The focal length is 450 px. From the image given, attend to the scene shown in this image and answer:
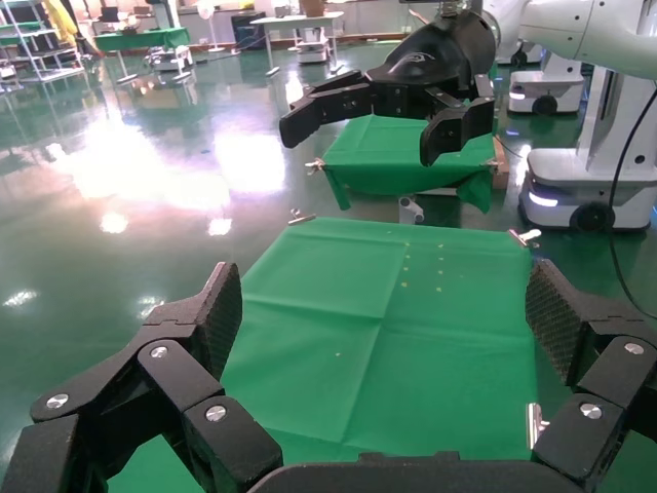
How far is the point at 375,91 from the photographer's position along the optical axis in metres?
0.326

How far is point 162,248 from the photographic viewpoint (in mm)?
1841

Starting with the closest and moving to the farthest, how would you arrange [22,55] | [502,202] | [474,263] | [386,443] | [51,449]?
1. [51,449]
2. [386,443]
3. [474,263]
4. [502,202]
5. [22,55]

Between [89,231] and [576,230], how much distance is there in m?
2.059

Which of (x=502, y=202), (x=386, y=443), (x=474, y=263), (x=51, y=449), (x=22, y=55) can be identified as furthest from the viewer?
(x=22, y=55)

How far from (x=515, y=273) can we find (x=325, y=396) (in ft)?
1.574

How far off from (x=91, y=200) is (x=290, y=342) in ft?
6.072

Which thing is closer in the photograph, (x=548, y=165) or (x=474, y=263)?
(x=474, y=263)

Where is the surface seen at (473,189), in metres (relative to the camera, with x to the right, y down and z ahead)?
(0.452, -0.177, 1.366)

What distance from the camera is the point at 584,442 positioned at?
7.4cm

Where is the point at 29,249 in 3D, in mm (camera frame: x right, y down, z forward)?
(-1209, 11, 1868)

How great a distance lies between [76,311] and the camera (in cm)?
151.9

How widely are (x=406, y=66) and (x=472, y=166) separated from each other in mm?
1078

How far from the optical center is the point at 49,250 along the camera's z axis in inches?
73.32

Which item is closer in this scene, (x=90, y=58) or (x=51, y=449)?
(x=51, y=449)

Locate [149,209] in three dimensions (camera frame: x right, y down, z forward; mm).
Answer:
(-835, -175, 2139)

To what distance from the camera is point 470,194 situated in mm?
1380

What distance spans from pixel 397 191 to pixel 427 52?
3.542 ft

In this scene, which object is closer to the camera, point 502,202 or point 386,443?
point 386,443

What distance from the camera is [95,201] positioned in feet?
7.327

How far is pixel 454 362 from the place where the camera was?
0.712 meters

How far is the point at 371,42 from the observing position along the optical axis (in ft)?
17.324

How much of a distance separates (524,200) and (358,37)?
4027mm
